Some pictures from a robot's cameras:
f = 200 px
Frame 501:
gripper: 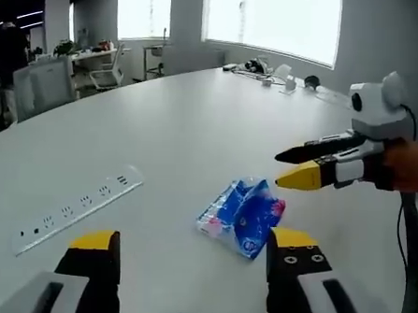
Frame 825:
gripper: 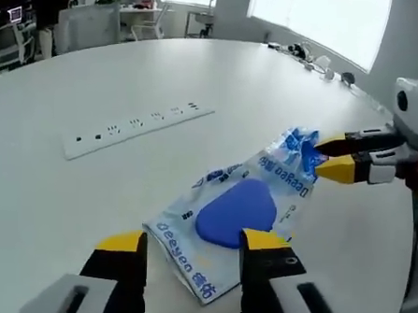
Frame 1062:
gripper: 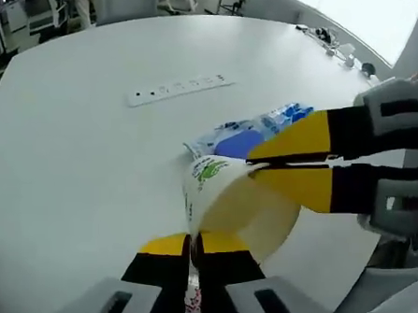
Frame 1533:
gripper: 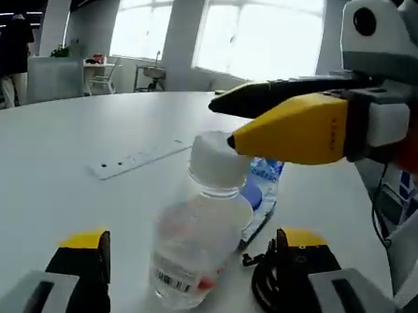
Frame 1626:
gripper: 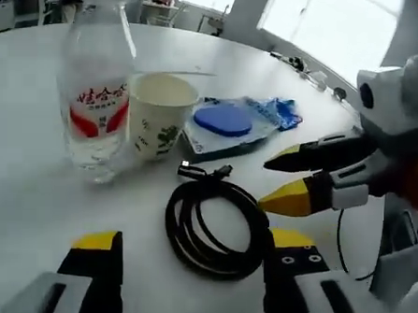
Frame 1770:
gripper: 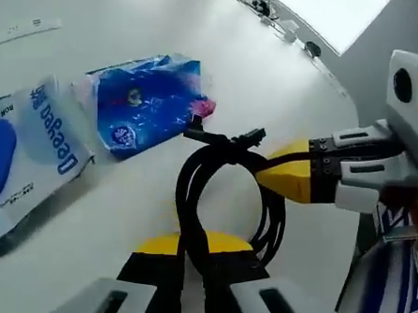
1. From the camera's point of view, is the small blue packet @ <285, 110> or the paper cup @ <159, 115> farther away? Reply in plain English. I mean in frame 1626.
Between the paper cup @ <159, 115> and the small blue packet @ <285, 110>, the more distant from the lens is the small blue packet.
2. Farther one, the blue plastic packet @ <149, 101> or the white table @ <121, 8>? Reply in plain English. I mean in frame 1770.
Between the white table @ <121, 8> and the blue plastic packet @ <149, 101>, the one that lies farther from the camera is the white table.
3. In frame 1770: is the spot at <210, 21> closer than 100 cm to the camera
Yes.
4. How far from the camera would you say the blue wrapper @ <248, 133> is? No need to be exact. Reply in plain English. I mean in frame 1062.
The blue wrapper @ <248, 133> has a depth from the camera of 39 cm.
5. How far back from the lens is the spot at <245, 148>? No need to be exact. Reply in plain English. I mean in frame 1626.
The spot at <245, 148> appears at a camera distance of 30 cm.
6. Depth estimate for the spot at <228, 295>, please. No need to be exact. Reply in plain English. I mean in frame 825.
Relative to the camera, the spot at <228, 295> sits at a depth of 16 cm.
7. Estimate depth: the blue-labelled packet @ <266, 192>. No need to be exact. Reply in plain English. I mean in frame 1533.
Judging by eye, the blue-labelled packet @ <266, 192> is 37 cm from the camera.
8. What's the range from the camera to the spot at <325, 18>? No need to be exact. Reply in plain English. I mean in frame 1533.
Looking through the camera, the spot at <325, 18> is about 164 cm away.
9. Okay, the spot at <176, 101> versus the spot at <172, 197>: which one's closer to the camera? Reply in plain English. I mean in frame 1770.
Depth-wise, of the spot at <176, 101> and the spot at <172, 197>, the nearer is the spot at <172, 197>.
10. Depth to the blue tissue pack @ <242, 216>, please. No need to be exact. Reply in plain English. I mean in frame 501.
Measured from the camera, the blue tissue pack @ <242, 216> is 29 cm away.
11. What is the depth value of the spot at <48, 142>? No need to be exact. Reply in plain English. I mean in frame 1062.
Along the camera's viewing axis, the spot at <48, 142> is 30 cm out.
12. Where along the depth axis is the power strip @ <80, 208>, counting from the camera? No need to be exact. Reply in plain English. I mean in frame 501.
The photo places the power strip @ <80, 208> at a depth of 28 cm.
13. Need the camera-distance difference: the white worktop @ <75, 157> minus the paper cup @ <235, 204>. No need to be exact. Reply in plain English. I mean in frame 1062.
The depth of the white worktop @ <75, 157> exceeds that of the paper cup @ <235, 204> by 20 cm.
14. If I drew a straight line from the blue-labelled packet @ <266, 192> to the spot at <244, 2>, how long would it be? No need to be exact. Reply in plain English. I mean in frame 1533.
The estimated distance from the spot at <244, 2> to the blue-labelled packet @ <266, 192> is 282 cm.
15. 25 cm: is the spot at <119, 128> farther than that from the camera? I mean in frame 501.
Yes.
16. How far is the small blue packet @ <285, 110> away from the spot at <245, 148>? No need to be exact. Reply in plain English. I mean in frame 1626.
The direct distance between the small blue packet @ <285, 110> and the spot at <245, 148> works out to 23 cm.
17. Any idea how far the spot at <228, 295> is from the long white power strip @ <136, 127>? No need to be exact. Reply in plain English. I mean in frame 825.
A string stretched from the spot at <228, 295> to the long white power strip @ <136, 127> would measure 28 cm.
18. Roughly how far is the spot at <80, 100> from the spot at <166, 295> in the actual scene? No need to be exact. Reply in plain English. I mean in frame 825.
The straight-line distance between the spot at <80, 100> and the spot at <166, 295> is 39 cm.
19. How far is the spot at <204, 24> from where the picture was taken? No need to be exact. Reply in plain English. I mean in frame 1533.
The spot at <204, 24> lies at roughly 247 cm from the camera.
